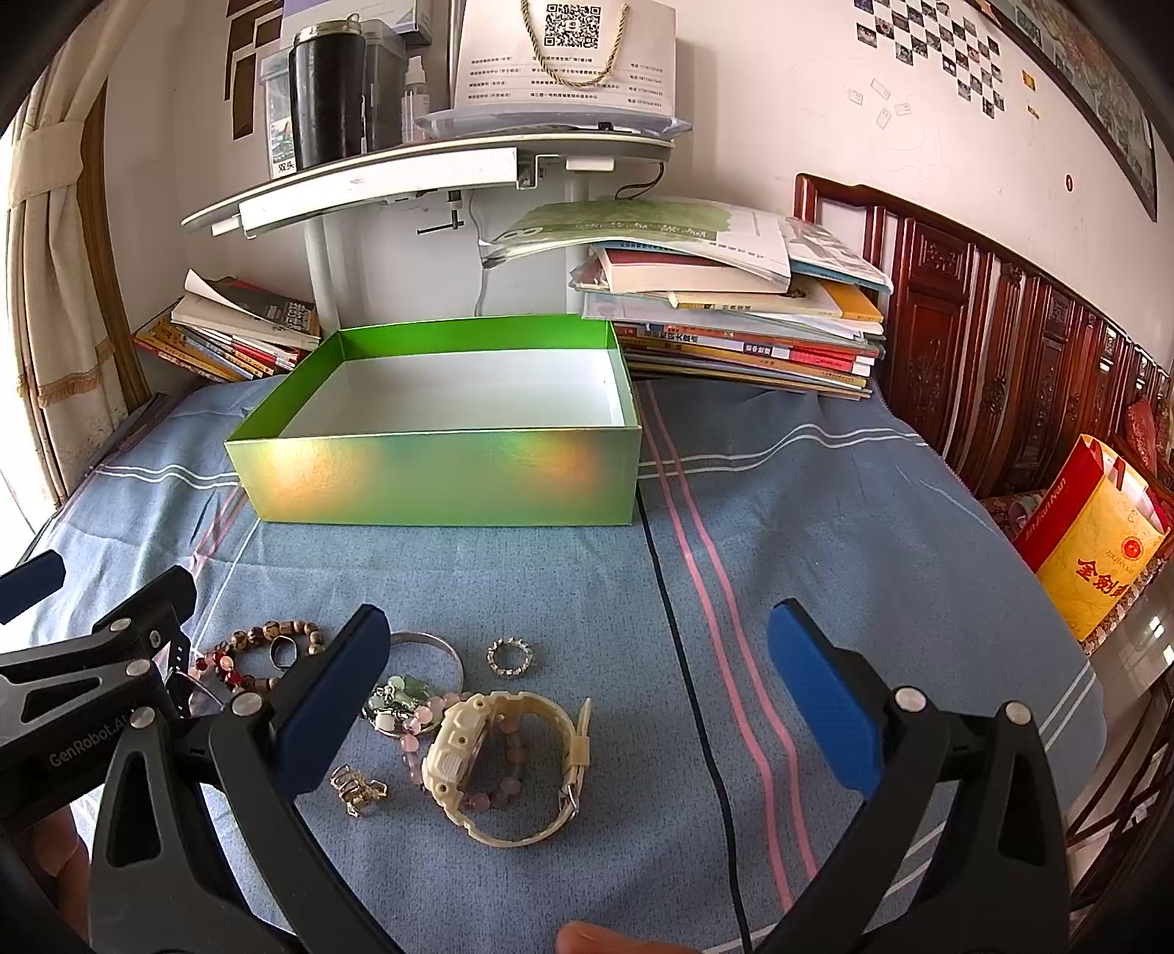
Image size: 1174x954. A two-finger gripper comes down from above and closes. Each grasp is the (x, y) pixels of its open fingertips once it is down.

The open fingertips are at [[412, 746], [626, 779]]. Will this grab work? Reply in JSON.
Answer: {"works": true}

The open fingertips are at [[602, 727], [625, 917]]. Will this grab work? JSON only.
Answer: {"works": false, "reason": "finger_hits_object"}

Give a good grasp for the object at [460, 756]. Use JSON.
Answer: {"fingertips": [[416, 796], [613, 718]]}

